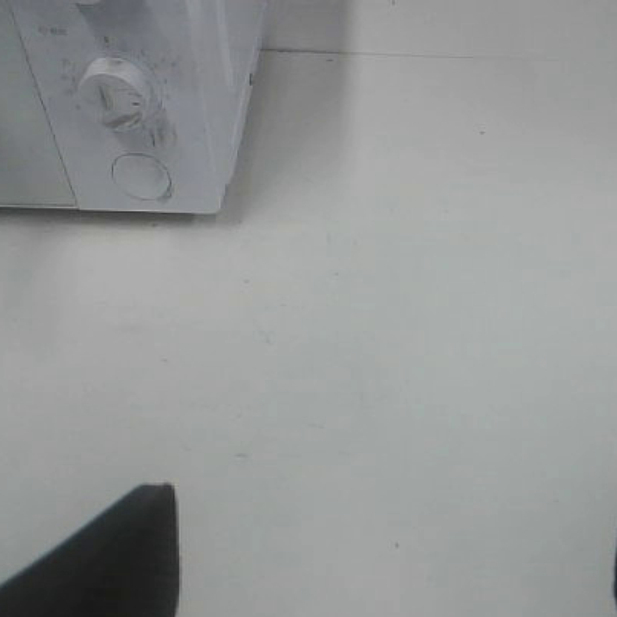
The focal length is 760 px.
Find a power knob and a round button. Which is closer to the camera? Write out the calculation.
Power knob: at (115, 88), depth ≈ 42.3 cm
Round button: at (143, 176), depth ≈ 48.6 cm
Comparison: 42.3 < 48.6
Closer to the camera: power knob
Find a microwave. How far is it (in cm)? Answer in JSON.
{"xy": [51, 103], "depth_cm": 44.8}
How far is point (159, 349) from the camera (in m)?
0.45
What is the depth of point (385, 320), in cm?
47.4
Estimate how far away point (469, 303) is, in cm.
48.6
